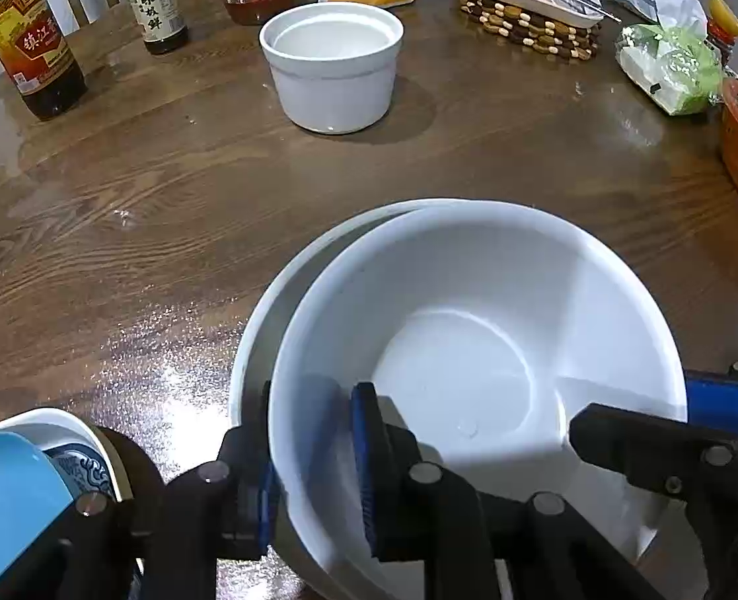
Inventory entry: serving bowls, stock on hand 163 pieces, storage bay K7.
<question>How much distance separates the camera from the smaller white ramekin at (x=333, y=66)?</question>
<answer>approx. 185 mm</answer>
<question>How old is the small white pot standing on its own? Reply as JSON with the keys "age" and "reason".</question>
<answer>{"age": null, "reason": "The photo doesn't show how old the pot is, so I can't tell."}</answer>
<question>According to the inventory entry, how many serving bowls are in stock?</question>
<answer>The entry lists 163 pieces in stock.</answer>
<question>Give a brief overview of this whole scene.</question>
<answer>A gripper with dark fingers is reaching over nested white bowls on a shiny brown table. A smaller white pot stands further back, with bottles at the upper left and a clear and green plastic packet at the upper right. At the lower left, blue dishes sit inside another white container.</answer>
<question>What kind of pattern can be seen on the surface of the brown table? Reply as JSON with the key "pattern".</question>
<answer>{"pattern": "wood grain"}</answer>
